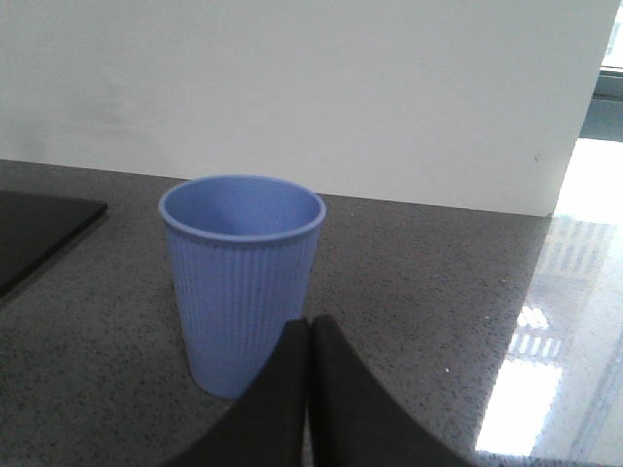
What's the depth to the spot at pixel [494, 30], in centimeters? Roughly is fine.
47

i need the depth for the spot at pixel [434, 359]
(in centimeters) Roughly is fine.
31

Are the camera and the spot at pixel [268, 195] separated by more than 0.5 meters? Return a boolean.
False

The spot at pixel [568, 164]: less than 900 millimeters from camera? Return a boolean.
True

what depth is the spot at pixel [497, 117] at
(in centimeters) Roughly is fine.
50

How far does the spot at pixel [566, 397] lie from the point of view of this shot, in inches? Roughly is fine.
11

